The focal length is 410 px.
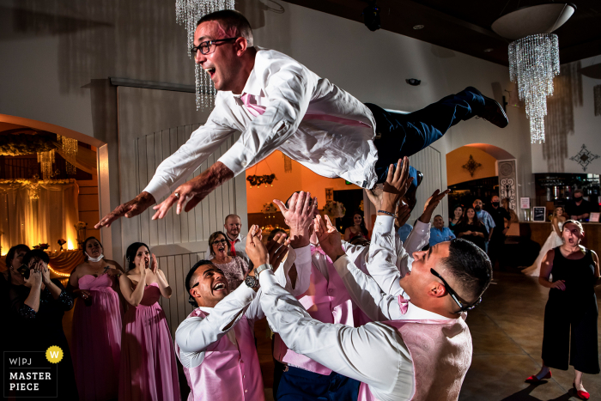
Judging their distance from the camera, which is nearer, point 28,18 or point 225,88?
point 225,88

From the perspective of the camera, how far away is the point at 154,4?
4.99 meters

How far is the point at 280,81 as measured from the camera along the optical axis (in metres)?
1.24

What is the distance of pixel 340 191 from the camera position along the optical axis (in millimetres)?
10711

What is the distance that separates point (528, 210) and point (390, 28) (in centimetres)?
568

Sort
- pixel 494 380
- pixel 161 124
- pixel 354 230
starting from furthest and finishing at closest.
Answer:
pixel 354 230, pixel 161 124, pixel 494 380

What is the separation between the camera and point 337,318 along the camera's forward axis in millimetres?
2262

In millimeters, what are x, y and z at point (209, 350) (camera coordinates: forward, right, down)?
(2121, -468, 768)

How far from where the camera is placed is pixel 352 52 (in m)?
6.65

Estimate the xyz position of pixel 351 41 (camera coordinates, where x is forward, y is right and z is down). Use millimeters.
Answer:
(6652, 819, -2547)

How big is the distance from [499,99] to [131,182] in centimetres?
791

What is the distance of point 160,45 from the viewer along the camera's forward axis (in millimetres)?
5039

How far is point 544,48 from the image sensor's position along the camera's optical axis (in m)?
7.66

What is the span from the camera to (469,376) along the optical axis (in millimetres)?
3998

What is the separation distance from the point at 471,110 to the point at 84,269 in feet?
11.7

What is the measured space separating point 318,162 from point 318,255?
0.78m

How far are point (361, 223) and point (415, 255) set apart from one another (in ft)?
17.2

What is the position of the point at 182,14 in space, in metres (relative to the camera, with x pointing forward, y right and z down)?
(5.02, -1.43, -2.25)

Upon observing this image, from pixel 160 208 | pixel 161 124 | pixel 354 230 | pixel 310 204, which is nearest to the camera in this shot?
pixel 160 208

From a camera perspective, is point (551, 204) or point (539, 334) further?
point (551, 204)

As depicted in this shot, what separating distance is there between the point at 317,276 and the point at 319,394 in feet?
1.97

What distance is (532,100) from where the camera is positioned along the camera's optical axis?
27.7 ft

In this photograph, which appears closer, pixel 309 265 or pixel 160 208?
pixel 160 208
